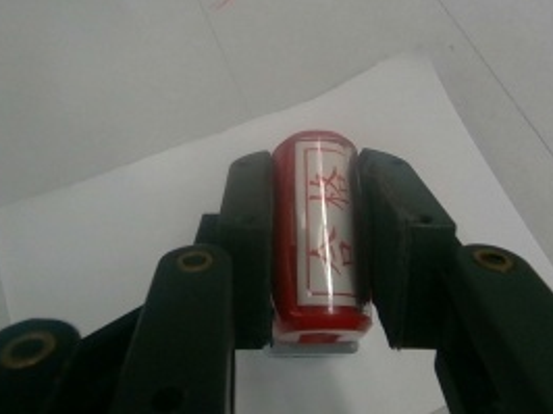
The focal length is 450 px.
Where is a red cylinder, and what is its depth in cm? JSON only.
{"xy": [321, 317], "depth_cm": 8.5}
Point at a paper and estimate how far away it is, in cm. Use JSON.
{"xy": [84, 238], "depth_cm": 13.7}
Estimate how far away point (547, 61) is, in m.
0.173
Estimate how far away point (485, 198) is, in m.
0.145
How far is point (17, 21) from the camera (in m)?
0.174
